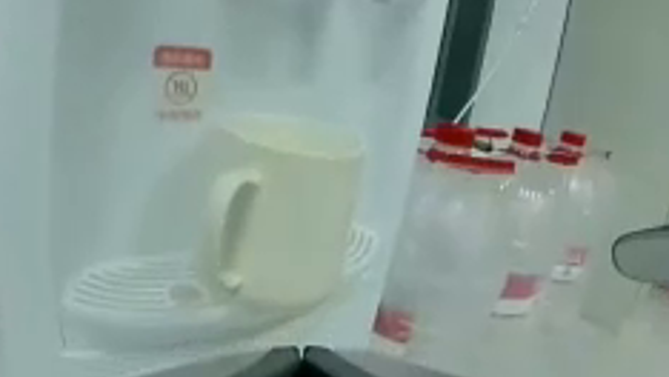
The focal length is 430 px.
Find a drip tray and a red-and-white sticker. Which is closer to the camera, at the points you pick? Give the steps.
Drip tray: pixel (124, 298), depth ~ 20.6 cm
Red-and-white sticker: pixel (184, 87), depth ~ 24.2 cm
Depths: 20.6 < 24.2
Closer to the camera: drip tray
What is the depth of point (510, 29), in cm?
127.2
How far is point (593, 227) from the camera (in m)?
0.972
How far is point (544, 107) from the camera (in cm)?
118.7
